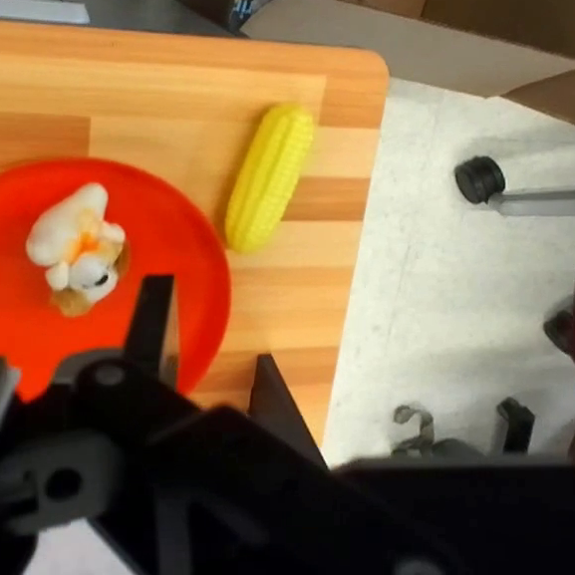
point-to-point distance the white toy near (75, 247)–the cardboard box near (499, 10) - 67.5 cm
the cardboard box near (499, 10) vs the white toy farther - The cardboard box
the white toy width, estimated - 4.4 cm
